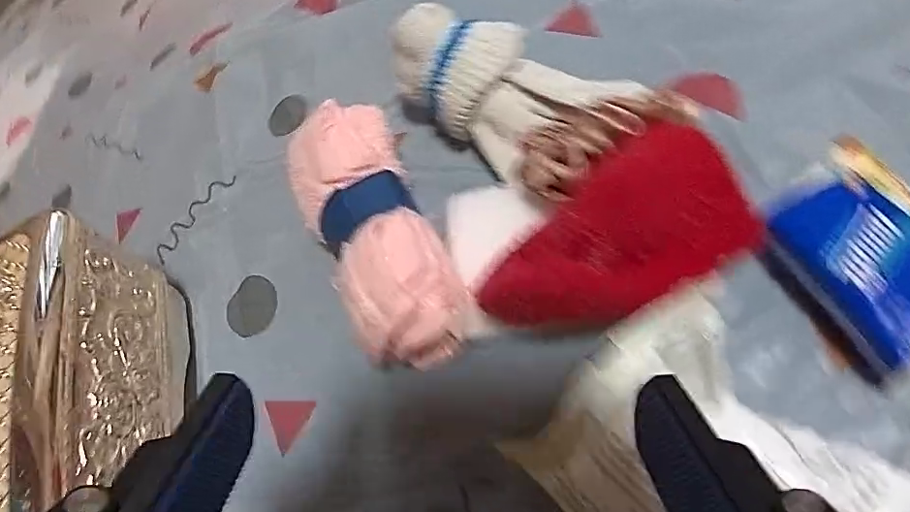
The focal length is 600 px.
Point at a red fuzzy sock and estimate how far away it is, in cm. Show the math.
Location: (631, 238)
Edges: (575, 186), (647, 307)
Size in pixels = √((647 - 575)² + (307 - 186)²) = 141 px
Physical size ≈ 4.3 cm
Depth = focal length · physical size / size in pixels = 600 · 4.3 / 141 = 18.3 cm
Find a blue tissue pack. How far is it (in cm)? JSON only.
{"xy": [873, 267], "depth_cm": 15.3}
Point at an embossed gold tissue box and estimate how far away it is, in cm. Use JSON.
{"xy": [69, 344], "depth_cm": 19.7}
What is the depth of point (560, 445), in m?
0.172
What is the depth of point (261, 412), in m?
0.247
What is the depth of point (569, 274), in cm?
17.2
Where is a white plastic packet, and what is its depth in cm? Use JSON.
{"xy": [606, 454], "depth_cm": 16.1}
